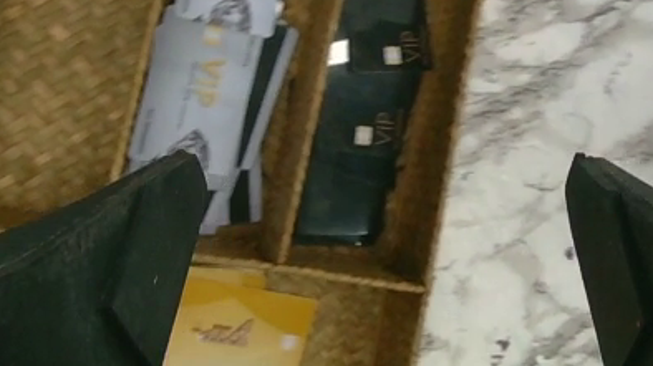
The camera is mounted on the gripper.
Determine if the end effector, advanced 37 mm along its pointing direction, would still be short of the yellow card at (x=239, y=333). Yes or no?
yes
sideways offset the yellow card at (x=239, y=333) vs gripper
I need it in millimetres. Roughly is fine.
left by 92 mm
